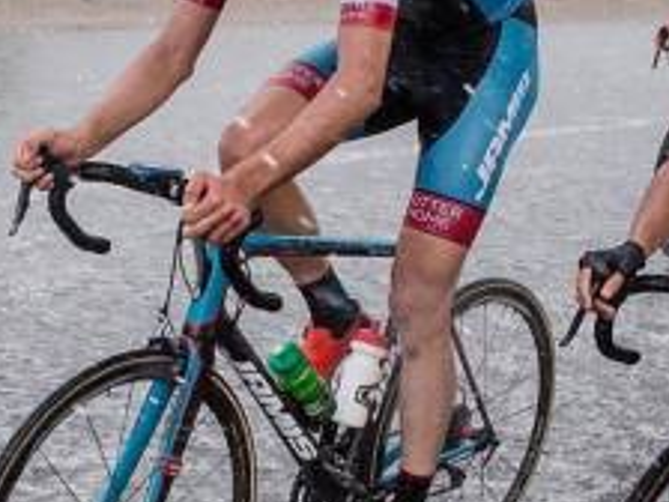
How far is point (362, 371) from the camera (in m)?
3.79
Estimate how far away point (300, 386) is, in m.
3.75
